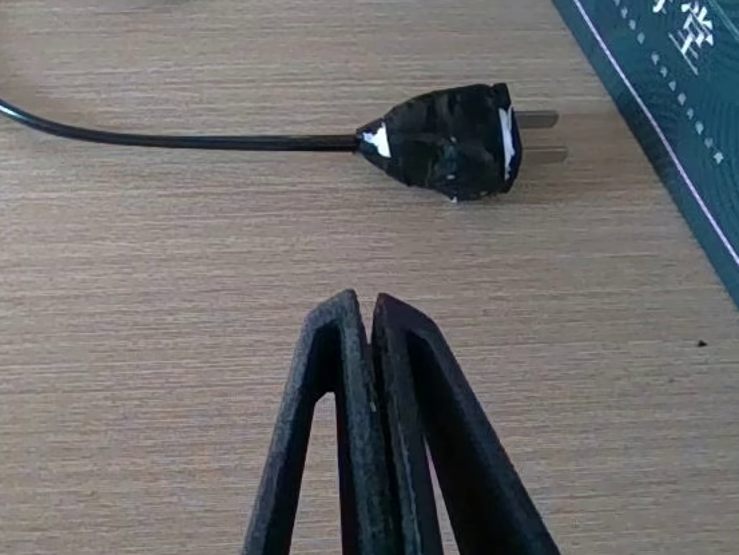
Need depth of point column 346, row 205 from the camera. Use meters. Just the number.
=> 0.247
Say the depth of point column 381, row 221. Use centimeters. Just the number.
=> 24.6
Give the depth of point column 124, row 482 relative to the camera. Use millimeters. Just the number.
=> 201
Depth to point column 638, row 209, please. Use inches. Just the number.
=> 10.1
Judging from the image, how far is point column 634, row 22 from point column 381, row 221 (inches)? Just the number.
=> 3.5
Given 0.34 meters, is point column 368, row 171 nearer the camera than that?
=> Yep.
